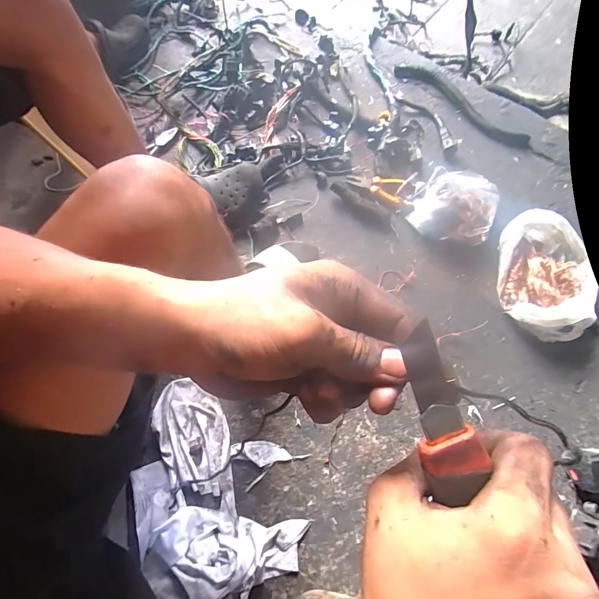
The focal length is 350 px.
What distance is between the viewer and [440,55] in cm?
125.6

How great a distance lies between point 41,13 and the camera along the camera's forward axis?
1.248 feet

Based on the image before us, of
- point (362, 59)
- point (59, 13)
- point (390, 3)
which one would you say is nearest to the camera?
point (59, 13)

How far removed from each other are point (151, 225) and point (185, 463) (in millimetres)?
539

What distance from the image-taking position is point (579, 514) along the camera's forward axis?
0.58m

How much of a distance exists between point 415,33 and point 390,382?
1.60 m

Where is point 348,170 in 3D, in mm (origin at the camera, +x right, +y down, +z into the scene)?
(118, -311, 856)

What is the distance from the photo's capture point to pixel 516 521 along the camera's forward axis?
0.14 meters

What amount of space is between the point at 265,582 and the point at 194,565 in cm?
12.6

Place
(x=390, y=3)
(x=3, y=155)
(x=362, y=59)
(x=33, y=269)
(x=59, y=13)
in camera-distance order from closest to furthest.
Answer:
(x=33, y=269) → (x=59, y=13) → (x=3, y=155) → (x=362, y=59) → (x=390, y=3)

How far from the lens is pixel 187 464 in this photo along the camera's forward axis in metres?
0.66

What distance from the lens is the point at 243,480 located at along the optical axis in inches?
25.68

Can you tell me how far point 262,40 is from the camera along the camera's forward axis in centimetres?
96.9

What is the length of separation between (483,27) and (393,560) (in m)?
1.71

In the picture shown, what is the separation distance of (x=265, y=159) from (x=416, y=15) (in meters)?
1.06

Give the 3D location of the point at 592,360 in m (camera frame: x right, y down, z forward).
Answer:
(0.574, 0.120, 0.692)

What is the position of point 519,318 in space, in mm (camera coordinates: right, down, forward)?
(437, 38, 703)

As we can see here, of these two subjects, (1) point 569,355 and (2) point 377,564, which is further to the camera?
(1) point 569,355

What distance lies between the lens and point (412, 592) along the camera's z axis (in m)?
0.14

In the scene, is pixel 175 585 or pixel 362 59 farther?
pixel 362 59

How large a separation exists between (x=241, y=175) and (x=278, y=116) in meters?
0.24

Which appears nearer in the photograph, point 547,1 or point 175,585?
point 175,585

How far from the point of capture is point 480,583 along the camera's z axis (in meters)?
0.13
